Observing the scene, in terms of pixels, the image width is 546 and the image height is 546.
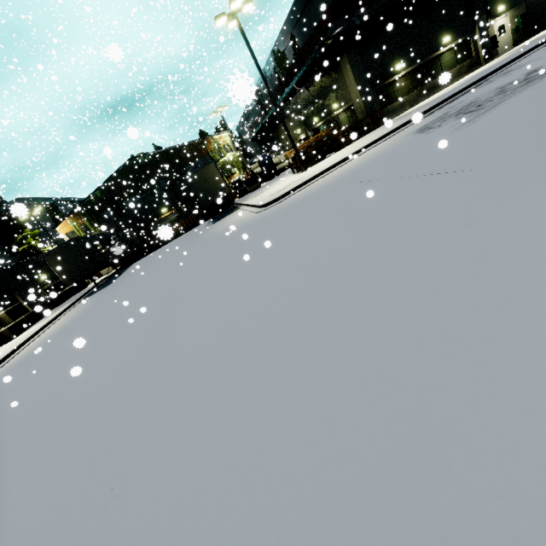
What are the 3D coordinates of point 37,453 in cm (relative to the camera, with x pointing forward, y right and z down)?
(429, -371, 283)

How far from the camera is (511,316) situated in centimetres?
230

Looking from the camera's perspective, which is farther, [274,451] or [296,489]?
[274,451]

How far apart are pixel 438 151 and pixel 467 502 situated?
28.3 feet

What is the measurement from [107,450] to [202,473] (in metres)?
1.82

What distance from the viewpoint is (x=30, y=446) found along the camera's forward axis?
4605mm

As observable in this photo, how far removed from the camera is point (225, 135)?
34.7 m

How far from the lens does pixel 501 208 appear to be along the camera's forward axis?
373 cm

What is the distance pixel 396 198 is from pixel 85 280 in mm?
36534

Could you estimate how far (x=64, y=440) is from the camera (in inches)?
165

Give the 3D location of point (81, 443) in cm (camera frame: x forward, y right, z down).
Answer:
(389, -273, 243)

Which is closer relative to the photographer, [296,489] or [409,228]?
[296,489]

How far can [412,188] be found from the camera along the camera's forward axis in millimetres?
6160

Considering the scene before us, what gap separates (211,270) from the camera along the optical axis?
8961 mm

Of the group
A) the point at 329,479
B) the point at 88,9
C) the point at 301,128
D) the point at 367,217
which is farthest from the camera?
the point at 301,128

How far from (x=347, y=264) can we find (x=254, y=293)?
1931mm

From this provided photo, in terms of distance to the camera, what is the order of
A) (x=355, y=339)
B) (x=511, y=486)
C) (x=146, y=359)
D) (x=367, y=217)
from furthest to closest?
(x=367, y=217), (x=146, y=359), (x=355, y=339), (x=511, y=486)

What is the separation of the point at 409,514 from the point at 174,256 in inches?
669

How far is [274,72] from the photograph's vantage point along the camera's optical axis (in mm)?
30422

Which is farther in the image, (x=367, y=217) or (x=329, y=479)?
(x=367, y=217)

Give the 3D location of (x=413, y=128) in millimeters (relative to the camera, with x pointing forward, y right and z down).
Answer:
(13664, 7024, -7238)

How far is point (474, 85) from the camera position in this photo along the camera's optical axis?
50.5ft

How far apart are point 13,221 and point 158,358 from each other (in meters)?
38.2
